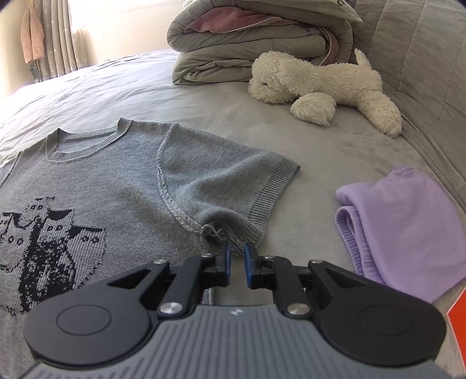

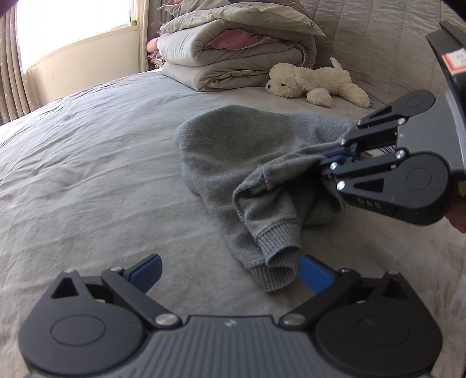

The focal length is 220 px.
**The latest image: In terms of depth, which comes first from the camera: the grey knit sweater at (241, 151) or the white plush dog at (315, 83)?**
The grey knit sweater is the nearer one.

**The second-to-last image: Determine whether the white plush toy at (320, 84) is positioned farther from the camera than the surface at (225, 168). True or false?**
True.

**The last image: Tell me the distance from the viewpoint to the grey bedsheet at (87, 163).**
It's 31.6 centimetres away.

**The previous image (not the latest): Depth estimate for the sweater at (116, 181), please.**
It's roughly 23.7 centimetres from the lens.

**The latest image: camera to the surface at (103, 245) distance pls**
About 18.7 centimetres.

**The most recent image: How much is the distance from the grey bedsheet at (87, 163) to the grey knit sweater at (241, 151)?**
approx 27.1 centimetres

